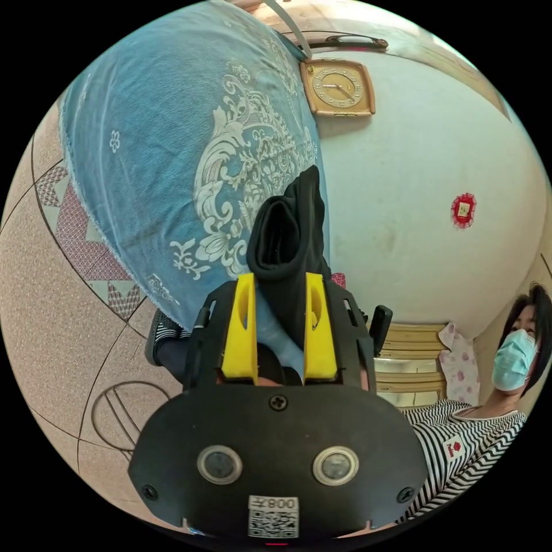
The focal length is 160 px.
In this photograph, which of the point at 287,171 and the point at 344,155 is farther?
the point at 344,155

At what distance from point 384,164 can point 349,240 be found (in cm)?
71.6

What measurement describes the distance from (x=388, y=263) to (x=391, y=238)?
28.8cm

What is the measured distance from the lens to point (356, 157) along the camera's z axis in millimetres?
850

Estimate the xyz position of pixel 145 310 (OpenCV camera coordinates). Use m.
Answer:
(-0.631, 0.142, 0.606)

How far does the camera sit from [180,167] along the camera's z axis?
0.123m

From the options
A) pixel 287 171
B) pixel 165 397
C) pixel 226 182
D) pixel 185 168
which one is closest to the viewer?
pixel 185 168

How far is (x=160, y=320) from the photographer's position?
2.073ft

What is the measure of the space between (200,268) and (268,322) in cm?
19.3

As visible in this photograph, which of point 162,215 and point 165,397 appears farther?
point 165,397

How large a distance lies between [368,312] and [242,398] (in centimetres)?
239.9

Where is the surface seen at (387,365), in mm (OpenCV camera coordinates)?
(1490, 1138, 1695)

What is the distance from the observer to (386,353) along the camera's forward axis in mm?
1770

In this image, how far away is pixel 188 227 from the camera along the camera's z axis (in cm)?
16.3

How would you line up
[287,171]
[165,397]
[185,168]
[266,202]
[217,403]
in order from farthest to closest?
[165,397]
[287,171]
[266,202]
[185,168]
[217,403]

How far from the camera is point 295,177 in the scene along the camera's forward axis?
467 mm

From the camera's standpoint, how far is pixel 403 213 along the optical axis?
39.65 inches

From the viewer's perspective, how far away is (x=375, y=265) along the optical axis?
1.473 metres

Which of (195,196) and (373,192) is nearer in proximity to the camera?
(195,196)

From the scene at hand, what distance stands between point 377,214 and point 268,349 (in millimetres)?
1316

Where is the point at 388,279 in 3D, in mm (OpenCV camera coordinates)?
(1228, -20, 1528)

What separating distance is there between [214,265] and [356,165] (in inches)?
48.60

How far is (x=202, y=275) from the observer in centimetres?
21.1
